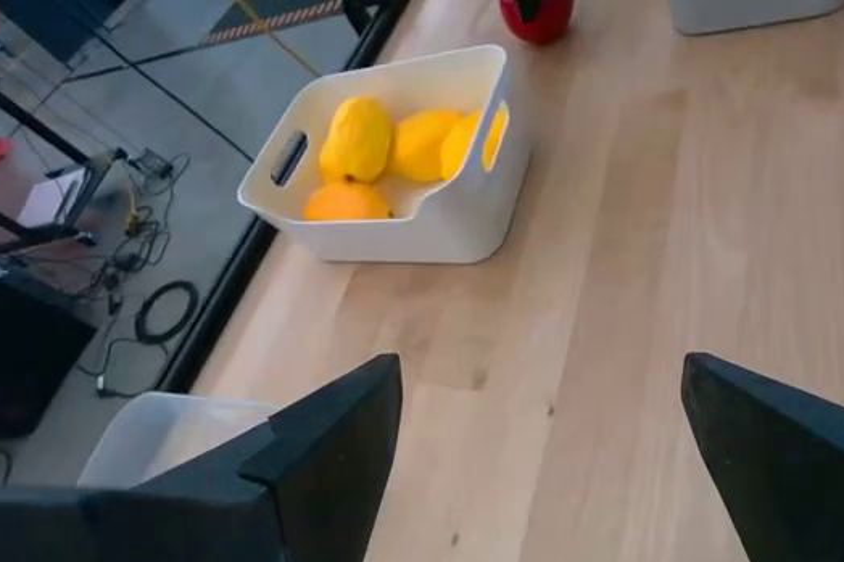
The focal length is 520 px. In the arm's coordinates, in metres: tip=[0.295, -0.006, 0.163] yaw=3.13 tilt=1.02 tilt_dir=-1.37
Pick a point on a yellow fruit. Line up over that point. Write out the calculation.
Yellow fruit: at (355, 147)
Going straight down, the gripper lands at: (639, 545)
Gap right in the picture ≈ -0.154 m
Gap up in the picture ≈ 0.266 m
Picture right, in the arm's axes = (cos(yaw), sin(yaw)) = (cos(3.13), sin(3.13)) = (-1.000, 0.012)
Picture up, in the arm's axes = (-sin(yaw), cos(yaw)) = (-0.012, -1.000)
Move = gap right * picture right + gap up * picture up = -0.154 * (-1.000, 0.012) + 0.266 * (-0.012, -1.000) = (0.151, -0.268) m
New position = tip + move = (0.295, -0.006) + (0.151, -0.268) = (0.446, -0.274) m
Distance to move = sqrt(0.151^2 + (-0.268)^2) = 0.308 m
Lined up before moving (within 0.02 m)? 0.308 >= 0.02, so no
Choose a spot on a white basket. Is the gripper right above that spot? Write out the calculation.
White basket: at (448, 226)
Going straight down, the gripper lands at: (639, 545)
Gap right in the picture ≈ -0.084 m
Gap up in the picture ≈ 0.184 m
Picture right, in the arm's axes = (cos(yaw), sin(yaw)) = (cos(3.13), sin(3.13)) = (-1.000, 0.012)
Picture up, in the arm's axes = (-sin(yaw), cos(yaw)) = (-0.012, -1.000)
Move = gap right * picture right + gap up * picture up = -0.084 * (-1.000, 0.012) + 0.184 * (-0.012, -1.000) = (0.082, -0.185) m
New position = tip + move = (0.295, -0.006) + (0.082, -0.185) = (0.377, -0.191) m
Distance to move = sqrt(0.082^2 + (-0.185)^2) = 0.202 m
Lined up (within 0.02 m)? 0.202 >= 0.02, so no
